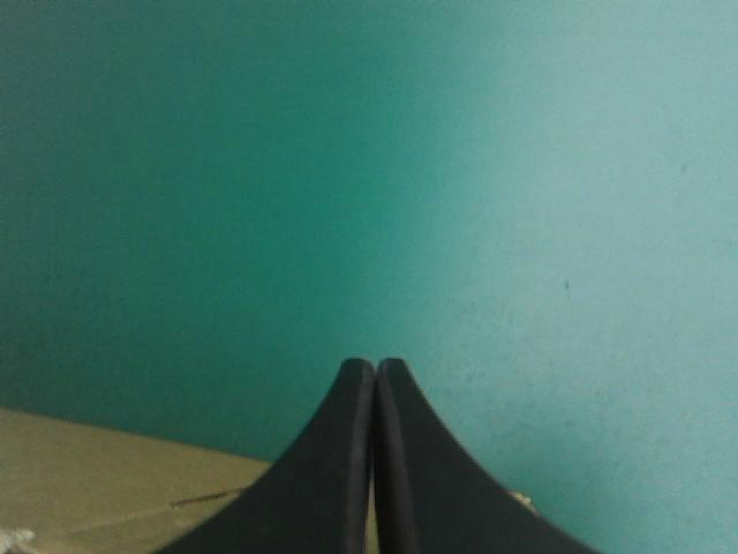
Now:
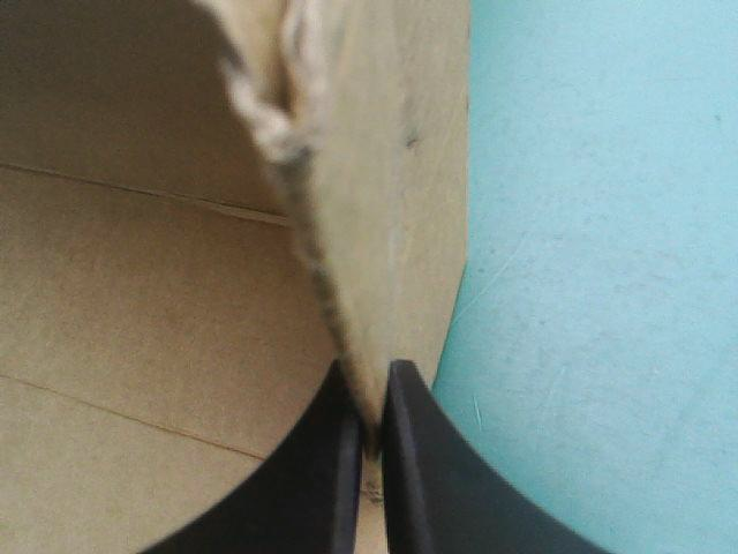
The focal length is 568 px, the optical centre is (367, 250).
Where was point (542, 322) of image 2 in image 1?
hidden
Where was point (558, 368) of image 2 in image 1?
hidden
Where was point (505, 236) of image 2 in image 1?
hidden
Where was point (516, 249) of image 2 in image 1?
hidden
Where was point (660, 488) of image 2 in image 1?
out of view
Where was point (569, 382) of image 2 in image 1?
hidden
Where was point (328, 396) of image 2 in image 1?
on the gripper
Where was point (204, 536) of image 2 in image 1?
on the gripper
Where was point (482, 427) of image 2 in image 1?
out of view
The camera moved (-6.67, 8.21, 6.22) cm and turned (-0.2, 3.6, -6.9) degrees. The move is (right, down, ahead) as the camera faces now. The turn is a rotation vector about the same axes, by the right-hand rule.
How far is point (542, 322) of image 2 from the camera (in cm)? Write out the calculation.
In image 1: hidden, so can't triangulate
Depth ≈ 22.5 cm
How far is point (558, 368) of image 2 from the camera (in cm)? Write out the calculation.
In image 1: hidden, so can't triangulate
Depth ≈ 21.8 cm
